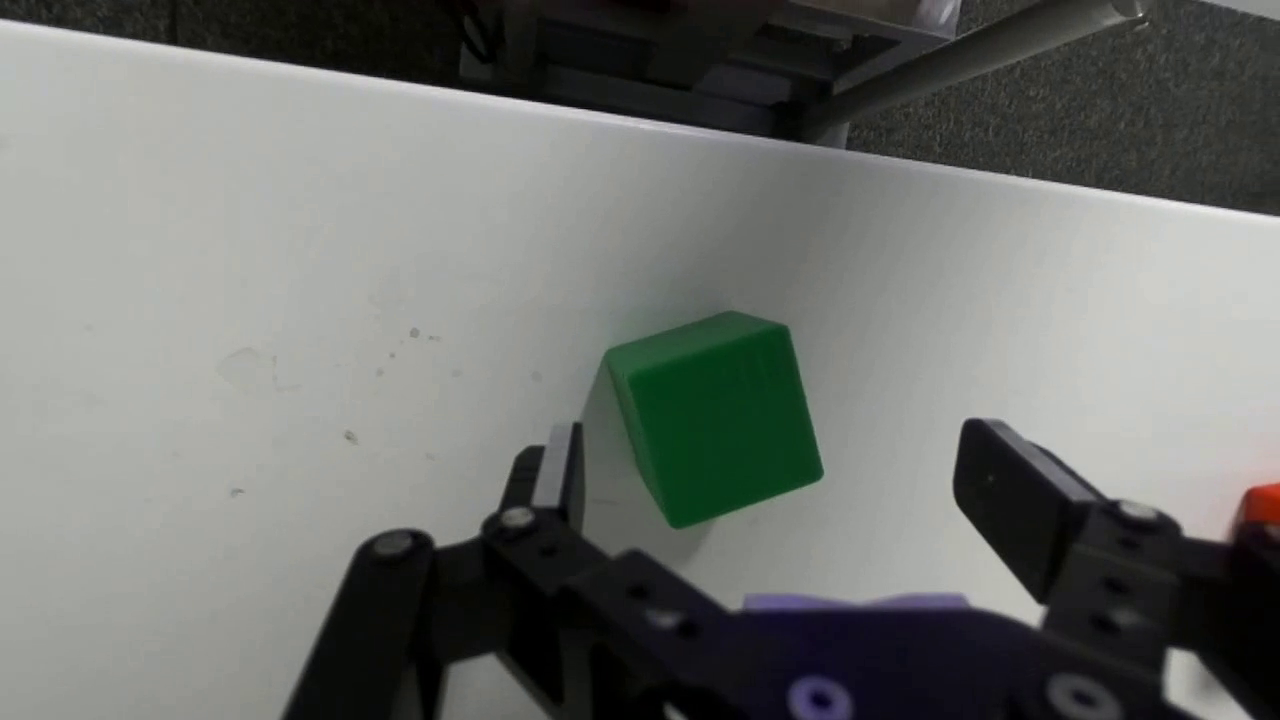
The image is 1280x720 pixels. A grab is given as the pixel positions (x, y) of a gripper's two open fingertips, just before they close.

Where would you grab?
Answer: [[671, 277], [733, 525]]

